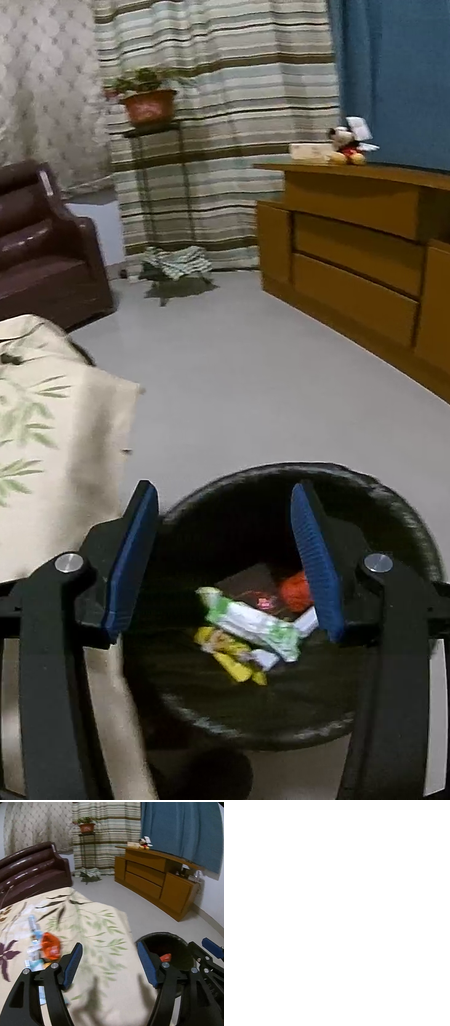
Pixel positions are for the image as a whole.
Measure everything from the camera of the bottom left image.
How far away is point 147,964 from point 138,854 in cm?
141.4

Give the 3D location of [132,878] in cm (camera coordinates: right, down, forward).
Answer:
(31.4, -53.5, 151.7)

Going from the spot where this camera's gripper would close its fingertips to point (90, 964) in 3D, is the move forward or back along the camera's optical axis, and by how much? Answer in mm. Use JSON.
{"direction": "forward", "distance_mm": 40}

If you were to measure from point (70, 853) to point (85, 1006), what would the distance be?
2.534m

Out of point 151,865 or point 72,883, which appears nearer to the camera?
point 151,865

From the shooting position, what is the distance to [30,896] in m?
1.225

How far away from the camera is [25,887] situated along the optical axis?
3.769 feet

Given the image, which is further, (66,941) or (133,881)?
(133,881)

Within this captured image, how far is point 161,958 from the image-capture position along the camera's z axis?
0.375 meters

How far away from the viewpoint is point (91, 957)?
0.589 ft

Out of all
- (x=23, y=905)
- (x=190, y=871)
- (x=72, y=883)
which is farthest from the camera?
(x=72, y=883)

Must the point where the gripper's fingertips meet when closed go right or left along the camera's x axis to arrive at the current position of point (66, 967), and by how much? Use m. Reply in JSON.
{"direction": "left", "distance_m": 0.034}

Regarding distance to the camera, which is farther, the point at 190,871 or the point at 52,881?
the point at 52,881

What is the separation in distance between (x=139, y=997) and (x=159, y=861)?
4.034ft

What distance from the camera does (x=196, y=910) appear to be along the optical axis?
1259mm

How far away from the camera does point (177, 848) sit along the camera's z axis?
3.656ft

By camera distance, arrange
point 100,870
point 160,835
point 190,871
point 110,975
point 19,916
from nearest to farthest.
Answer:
1. point 110,975
2. point 19,916
3. point 190,871
4. point 160,835
5. point 100,870

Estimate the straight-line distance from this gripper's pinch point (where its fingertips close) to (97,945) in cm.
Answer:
7.9

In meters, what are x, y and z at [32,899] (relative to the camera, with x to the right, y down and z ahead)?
(-0.358, -0.067, 0.375)

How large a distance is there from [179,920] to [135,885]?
817mm

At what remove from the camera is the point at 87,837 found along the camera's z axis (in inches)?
62.46

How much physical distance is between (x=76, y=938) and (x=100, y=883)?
1.803m

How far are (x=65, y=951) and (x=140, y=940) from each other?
252 millimetres

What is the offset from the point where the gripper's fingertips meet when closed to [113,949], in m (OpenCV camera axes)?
(0.006, 0.027, 0.063)

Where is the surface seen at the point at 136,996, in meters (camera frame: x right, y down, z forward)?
(0.039, 0.127, 0.123)

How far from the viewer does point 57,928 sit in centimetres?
23.4

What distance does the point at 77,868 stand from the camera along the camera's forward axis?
6.928 feet
